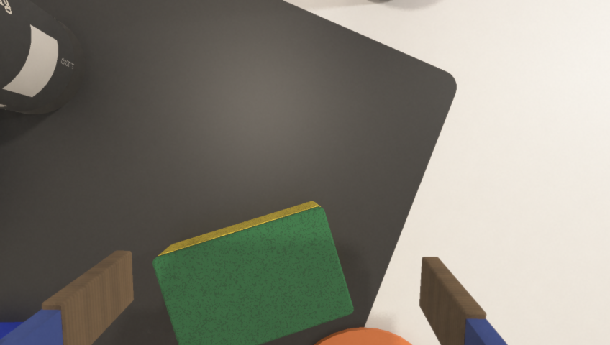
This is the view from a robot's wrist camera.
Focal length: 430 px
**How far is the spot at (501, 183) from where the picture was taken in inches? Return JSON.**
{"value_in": 11.0}

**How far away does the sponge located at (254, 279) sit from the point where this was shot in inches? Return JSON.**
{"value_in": 8.8}

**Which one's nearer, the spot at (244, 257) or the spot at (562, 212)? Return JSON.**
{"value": "spot at (244, 257)"}

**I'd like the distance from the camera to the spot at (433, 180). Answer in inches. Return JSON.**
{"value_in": 10.8}

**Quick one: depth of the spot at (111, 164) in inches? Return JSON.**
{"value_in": 10.0}

